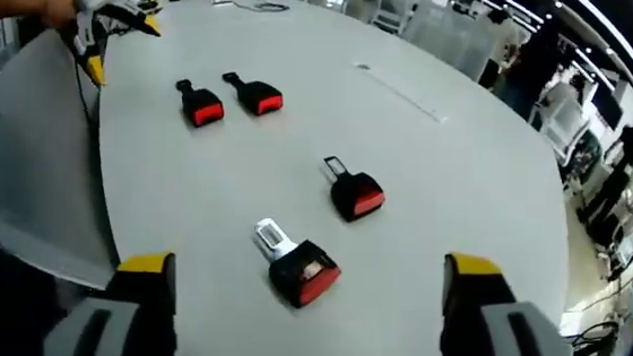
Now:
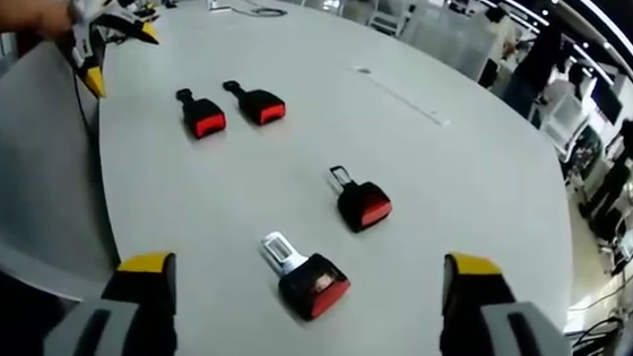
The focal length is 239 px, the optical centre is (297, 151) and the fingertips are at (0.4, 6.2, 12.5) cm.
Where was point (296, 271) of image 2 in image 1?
[286, 257]
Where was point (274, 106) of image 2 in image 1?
[271, 97]
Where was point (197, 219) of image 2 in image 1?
[193, 207]
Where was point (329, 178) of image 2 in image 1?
[323, 167]
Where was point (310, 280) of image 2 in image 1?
[300, 267]
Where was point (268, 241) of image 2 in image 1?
[260, 227]
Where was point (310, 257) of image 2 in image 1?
[300, 243]
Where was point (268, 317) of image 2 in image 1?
[259, 304]
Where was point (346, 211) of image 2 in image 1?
[339, 201]
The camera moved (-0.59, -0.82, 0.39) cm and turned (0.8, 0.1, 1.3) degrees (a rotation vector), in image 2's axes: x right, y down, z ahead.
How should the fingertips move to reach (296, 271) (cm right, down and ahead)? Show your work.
Match in image 1: (286, 257)
Lens distortion: too large to triangulate
Depth by eye ≈ 18.4 cm
Right of the camera ≈ -0.1 cm
Down from the camera ≈ 10.2 cm
Offset = (right, down, depth) - fingertips = (-0.1, 10.2, 18.4) - (0.4, 6.2, 12.5) = (-0.5, 4.0, 5.9) cm
Is that point where the fingertips would close? no
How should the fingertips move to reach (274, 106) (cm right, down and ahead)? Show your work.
Match in image 1: (271, 97)
Lens distortion: small
Corrected for the turn = (271, 97) rotated by (-0.8, -0.1, -1.3) degrees = (269, 101)
Parallax in x = 269 - 274 = -5 px, too small to triangulate
Depth by eye ≈ 35.2 cm
Right of the camera = (x - centre x) · depth / focal length = (274 - 297) · 35.2 / 239 = -3.4 cm
Down from the camera = (y - centre y) · depth / focal length = (106 - 151) · 35.2 / 239 = -6.6 cm
Offset = (right, down, depth) - fingertips = (-3.4, -6.6, 35.2) - (0.4, 6.2, 12.5) = (-3.8, -12.8, 22.7) cm
Is that point where the fingertips would close? no
